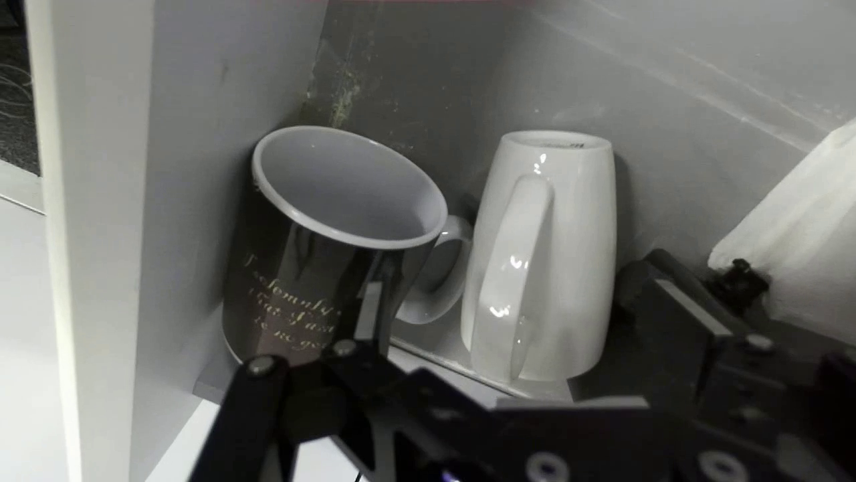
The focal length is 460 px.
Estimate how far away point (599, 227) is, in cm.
19.0
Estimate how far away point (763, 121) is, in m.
0.202
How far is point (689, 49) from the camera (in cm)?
19.3
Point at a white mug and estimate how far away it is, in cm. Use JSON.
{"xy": [562, 254], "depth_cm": 18.6}
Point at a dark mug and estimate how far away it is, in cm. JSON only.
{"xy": [287, 294], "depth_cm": 18.8}
